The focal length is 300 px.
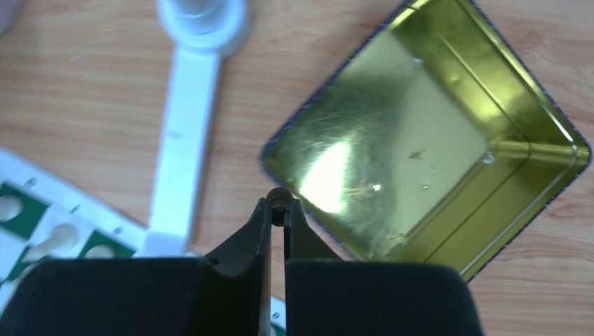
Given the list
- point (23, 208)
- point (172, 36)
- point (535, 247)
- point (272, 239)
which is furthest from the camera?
point (535, 247)

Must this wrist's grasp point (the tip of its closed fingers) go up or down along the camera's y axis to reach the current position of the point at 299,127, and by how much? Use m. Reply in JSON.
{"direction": "up", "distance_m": 0.050}

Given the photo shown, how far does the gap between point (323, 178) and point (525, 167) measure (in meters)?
0.17

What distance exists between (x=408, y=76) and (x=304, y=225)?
0.610 feet

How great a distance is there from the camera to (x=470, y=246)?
0.23m

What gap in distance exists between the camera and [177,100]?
21.3cm

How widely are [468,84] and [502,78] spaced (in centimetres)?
2.8

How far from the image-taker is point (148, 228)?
0.795ft

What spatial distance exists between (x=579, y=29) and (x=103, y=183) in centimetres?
40.8

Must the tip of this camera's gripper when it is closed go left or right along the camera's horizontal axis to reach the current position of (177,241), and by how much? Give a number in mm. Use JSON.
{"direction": "left", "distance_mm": 81}

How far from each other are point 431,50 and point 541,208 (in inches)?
5.54

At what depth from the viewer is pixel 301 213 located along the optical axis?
0.12 meters

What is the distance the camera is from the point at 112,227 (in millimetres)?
239

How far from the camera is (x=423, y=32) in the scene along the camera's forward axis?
232 millimetres

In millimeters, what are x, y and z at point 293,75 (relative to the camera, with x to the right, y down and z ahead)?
(0, -71, 237)

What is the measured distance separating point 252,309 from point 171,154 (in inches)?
7.32

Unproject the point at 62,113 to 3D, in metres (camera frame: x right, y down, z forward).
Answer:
(-0.175, -0.040, 0.226)

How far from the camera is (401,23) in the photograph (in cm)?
23.0

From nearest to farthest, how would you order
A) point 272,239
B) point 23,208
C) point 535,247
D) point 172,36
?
point 272,239 < point 172,36 < point 23,208 < point 535,247

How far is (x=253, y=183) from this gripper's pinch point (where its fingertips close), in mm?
100

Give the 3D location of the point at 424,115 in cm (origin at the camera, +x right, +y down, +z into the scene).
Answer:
(10.7, -4.1, 24.6)

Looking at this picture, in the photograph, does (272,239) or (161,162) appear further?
(161,162)

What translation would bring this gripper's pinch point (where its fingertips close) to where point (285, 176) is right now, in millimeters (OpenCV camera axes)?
(-1, -12, 94)

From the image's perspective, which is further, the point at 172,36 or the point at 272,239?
the point at 172,36

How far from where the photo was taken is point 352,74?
0.24 m

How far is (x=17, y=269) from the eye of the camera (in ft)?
0.78

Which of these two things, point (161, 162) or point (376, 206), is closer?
point (161, 162)
